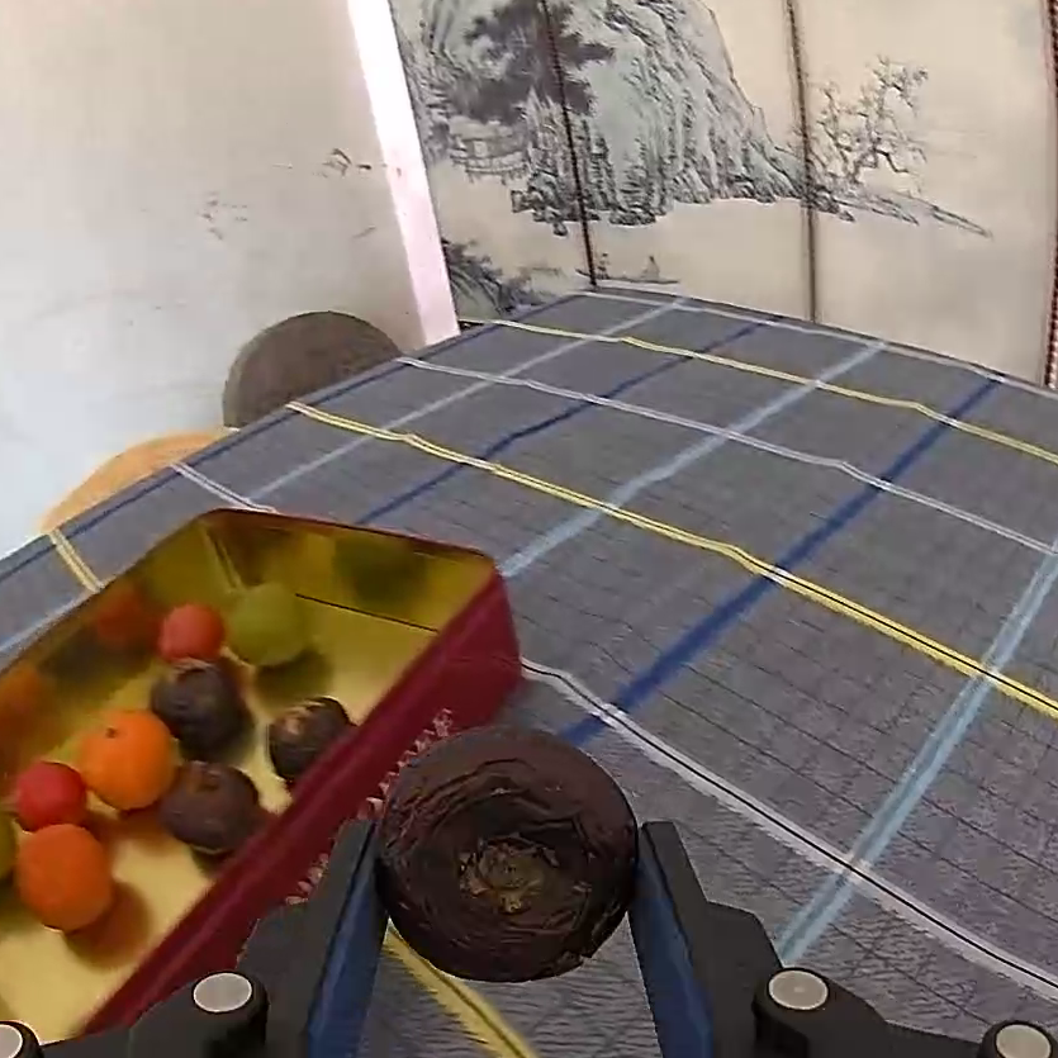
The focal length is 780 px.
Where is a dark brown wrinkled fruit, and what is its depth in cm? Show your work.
Position in the image: (507, 838)
Edge pixels: (504, 981), (510, 727)
Size in pixels = √((510 - 504)² + (981 - 727)²) = 254 px
True size ≈ 3.8 cm
Depth = focal length · true size / size in pixels = 780 · 3.8 / 254 = 11.7 cm
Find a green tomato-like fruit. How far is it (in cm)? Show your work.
Position in the image: (267, 621)
Edge pixels: (258, 585), (274, 665)
Size in pixels = √((274 - 258)² + (665 - 585)²) = 82 px
True size ≈ 3.5 cm
Depth = focal length · true size / size in pixels = 780 · 3.5 / 82 = 33.3 cm
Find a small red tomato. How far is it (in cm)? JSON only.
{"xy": [50, 792], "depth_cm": 25.8}
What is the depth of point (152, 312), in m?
1.461
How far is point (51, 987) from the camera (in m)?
0.218
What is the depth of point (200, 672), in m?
0.299
